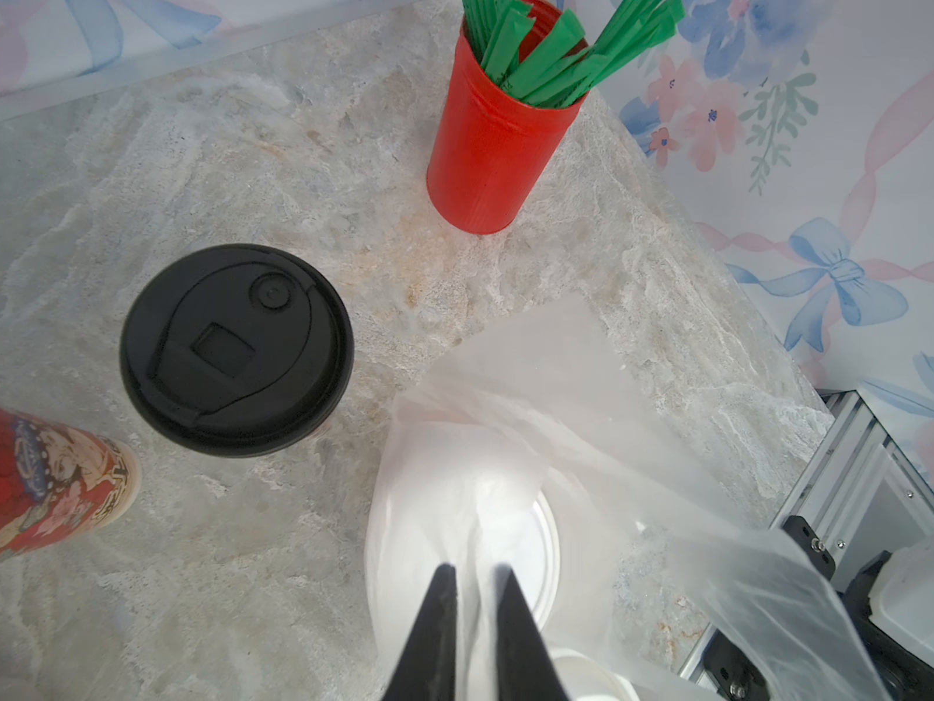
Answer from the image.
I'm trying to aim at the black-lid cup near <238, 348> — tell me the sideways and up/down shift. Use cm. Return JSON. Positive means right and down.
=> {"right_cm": -9.8, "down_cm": -1.9}
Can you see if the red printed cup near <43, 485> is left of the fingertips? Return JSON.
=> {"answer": true}
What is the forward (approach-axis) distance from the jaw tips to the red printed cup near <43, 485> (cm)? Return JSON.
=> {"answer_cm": 7.6}
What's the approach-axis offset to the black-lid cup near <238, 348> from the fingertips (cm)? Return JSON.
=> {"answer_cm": 8.1}
